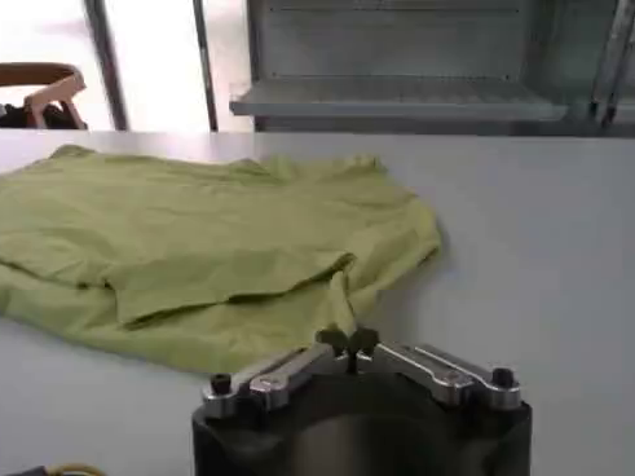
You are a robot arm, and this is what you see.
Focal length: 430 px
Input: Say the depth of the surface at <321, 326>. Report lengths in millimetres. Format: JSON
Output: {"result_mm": 272}
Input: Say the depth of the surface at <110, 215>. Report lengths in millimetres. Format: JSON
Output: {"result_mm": 422}
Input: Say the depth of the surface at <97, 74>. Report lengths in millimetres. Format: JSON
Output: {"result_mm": 1869}
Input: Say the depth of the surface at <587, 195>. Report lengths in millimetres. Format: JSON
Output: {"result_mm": 441}
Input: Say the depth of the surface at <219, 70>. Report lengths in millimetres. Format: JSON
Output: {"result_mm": 1710}
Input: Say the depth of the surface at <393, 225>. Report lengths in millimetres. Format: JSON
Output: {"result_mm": 386}
